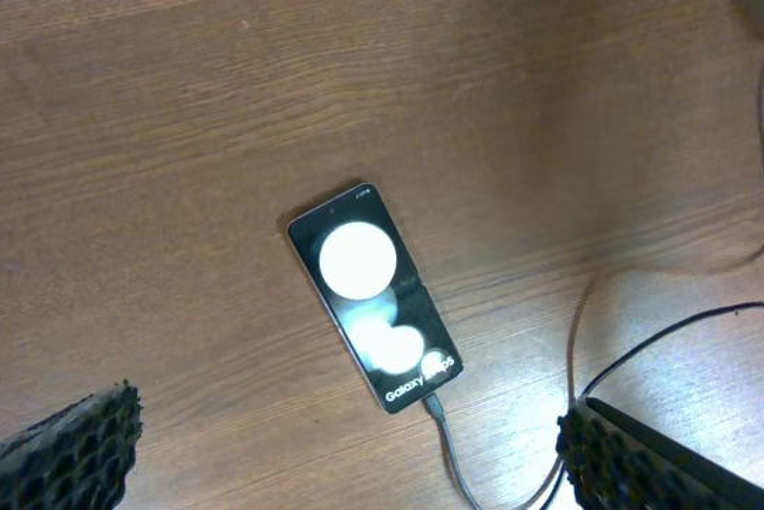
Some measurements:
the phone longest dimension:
16 centimetres.
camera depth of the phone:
33 centimetres.
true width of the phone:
7 centimetres.
